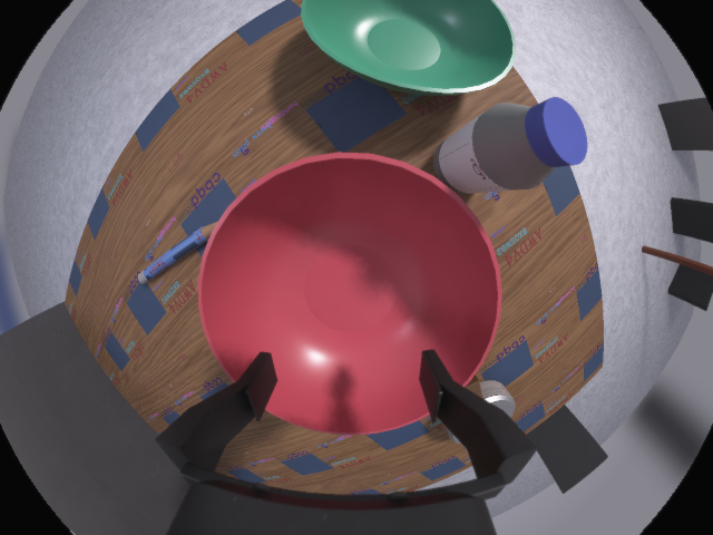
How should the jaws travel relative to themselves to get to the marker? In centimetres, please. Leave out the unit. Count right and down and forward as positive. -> -16.1, -4.7, 7.6
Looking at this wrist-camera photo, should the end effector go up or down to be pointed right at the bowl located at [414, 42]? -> up
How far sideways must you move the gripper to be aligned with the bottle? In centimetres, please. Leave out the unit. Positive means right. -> 7.6
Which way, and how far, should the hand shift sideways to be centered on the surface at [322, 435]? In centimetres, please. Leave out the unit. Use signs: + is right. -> -3.8
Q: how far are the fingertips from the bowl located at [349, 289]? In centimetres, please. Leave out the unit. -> 8.9
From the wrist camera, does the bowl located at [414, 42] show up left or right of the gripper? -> right
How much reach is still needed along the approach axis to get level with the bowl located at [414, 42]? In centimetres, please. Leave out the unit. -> 8.8
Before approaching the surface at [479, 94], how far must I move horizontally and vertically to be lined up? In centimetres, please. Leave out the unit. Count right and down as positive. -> 11.4, -19.1
